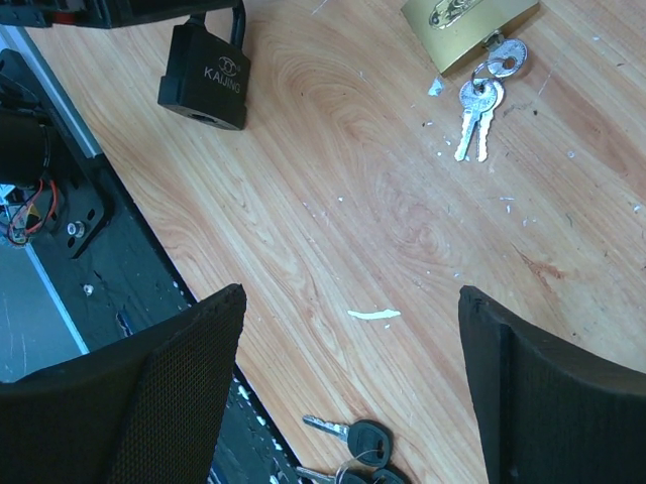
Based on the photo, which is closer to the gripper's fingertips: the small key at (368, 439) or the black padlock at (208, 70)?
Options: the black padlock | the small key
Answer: the small key
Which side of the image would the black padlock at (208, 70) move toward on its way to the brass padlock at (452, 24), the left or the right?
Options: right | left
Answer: right
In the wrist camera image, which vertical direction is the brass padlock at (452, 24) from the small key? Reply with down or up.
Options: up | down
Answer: up
